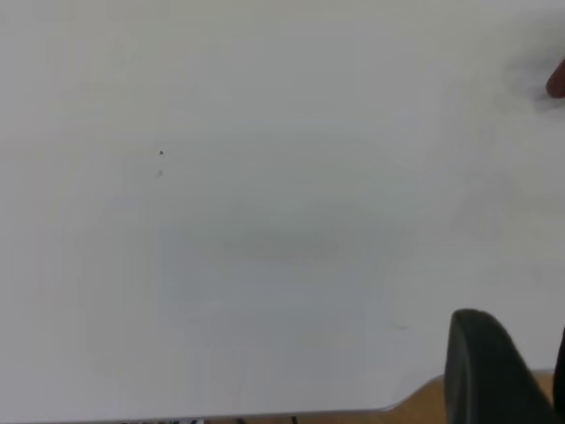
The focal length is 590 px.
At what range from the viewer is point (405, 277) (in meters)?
0.496

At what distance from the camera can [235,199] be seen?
53.6 cm

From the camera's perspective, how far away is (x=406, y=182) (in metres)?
0.538

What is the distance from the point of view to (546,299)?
0.484m

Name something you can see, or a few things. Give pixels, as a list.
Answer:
- wood-tone floor (410,417)

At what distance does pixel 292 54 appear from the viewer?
23.93 inches

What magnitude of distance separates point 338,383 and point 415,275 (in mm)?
111

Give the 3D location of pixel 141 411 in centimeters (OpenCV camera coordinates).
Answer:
(-10.7, 15.2, 45.7)

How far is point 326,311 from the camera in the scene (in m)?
0.486

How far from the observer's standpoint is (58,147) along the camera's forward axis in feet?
1.859

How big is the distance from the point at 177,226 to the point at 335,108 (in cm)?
19.0

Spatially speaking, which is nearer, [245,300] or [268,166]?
[245,300]

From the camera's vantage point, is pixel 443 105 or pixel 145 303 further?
pixel 443 105

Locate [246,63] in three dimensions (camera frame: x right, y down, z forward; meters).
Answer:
(-0.036, -0.150, 0.604)

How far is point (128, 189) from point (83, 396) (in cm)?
18.1

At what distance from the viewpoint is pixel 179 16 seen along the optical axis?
636 millimetres

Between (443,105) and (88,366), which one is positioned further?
(443,105)

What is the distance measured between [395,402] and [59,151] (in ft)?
1.222
